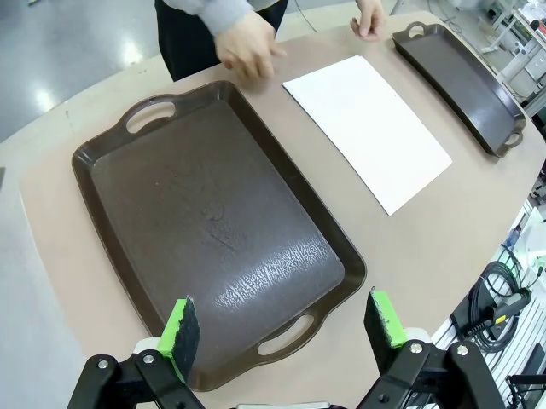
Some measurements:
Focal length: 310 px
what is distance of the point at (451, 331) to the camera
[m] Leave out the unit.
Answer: 0.560
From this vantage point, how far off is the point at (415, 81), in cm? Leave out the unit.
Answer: 60.5
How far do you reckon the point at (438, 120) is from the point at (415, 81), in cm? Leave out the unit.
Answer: 10.9
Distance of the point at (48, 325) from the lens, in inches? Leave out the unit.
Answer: 40.8
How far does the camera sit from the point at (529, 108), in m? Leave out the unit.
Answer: 1.457
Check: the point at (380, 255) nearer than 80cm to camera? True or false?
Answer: True.
